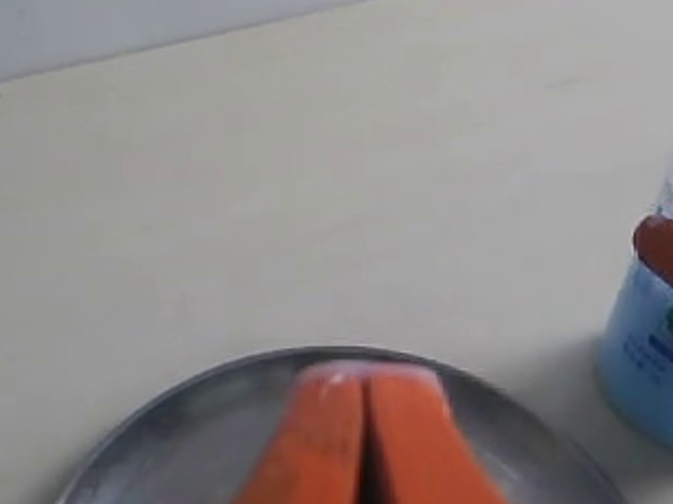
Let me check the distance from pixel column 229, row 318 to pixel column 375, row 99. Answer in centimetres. Roughly 20.7 centimetres
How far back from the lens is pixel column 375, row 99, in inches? Roughly 27.1 inches
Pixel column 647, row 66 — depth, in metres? Roughly 0.739 metres
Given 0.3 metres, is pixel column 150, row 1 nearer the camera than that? No
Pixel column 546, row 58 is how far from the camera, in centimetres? Roughly 73.8 centimetres
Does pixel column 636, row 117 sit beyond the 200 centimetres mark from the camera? No
